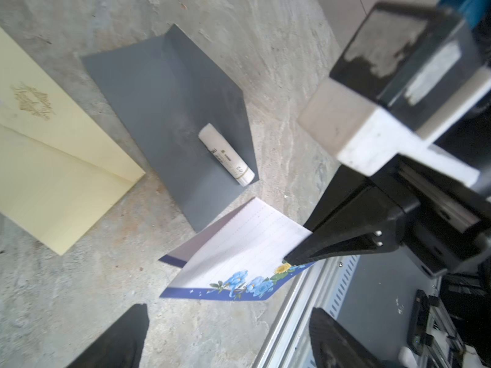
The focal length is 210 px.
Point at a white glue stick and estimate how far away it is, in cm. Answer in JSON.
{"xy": [227, 154], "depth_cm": 28.1}
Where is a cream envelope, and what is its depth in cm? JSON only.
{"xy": [25, 143], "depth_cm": 18.7}
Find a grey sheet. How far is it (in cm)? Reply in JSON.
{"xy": [168, 111], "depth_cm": 26.0}
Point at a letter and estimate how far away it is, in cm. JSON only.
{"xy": [241, 254], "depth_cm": 13.7}
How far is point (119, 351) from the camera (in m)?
0.066
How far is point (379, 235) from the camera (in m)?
0.134
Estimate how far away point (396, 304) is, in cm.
53.3
